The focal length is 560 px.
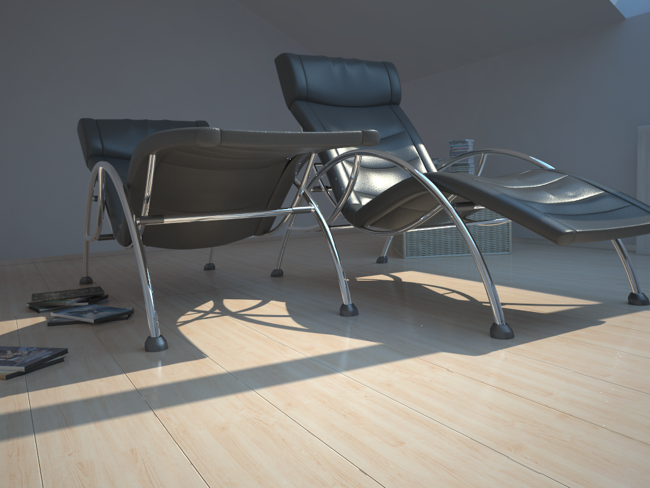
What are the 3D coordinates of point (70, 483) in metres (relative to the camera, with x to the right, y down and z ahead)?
(-0.46, 0.43, 1.01)

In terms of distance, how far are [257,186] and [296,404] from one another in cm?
124

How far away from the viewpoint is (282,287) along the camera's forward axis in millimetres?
2936

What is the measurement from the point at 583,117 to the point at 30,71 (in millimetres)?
4217

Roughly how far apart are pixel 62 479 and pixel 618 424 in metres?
1.09

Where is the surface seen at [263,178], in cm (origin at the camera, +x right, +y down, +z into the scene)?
(-26, -27, 237)

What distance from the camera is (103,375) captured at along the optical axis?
162cm

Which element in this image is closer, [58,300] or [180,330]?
[180,330]

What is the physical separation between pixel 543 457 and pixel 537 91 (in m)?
3.76

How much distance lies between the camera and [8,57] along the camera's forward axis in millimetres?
4404

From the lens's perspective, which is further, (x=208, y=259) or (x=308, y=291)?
(x=208, y=259)

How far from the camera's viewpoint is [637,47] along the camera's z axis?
11.7 feet

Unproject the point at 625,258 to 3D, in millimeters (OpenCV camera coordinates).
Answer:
(1196, 57, 2239)

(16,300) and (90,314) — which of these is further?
(16,300)

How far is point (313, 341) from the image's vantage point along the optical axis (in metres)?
1.88

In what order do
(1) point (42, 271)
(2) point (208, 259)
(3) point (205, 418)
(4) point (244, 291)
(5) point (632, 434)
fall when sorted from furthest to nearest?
(1) point (42, 271) → (2) point (208, 259) → (4) point (244, 291) → (3) point (205, 418) → (5) point (632, 434)

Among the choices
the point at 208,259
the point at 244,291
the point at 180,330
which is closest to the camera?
the point at 180,330

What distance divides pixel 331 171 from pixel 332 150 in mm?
127

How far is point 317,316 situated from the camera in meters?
2.25

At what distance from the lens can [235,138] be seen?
5.26 feet

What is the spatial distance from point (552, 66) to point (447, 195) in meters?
2.42

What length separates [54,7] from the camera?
454 centimetres

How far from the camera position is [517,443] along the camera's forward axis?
1.10m
